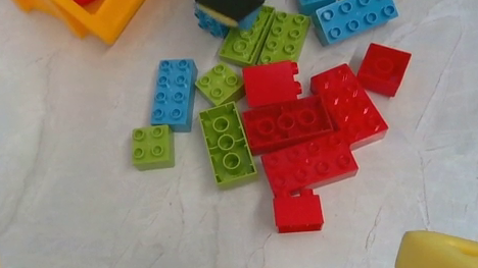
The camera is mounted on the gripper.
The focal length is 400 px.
Question: If the lime green lego near x=232, y=161 were stacked directly on top of the lime-green square brick near x=152, y=142, which way would the lime green lego near x=232, y=161 have to shift sideways in the image: left or right?
Answer: Left.

Question: If a flashlight at the small blue lego near x=177, y=74 were aimed straight at the glossy red brick near x=384, y=65, which way across the photo would its beam point, left or right?
Answer: Right.

Question: If the glossy red brick near x=384, y=65 were turned to face the lime-green square brick near x=152, y=142, would it be facing to the right or left in the photo?
Answer: Left.

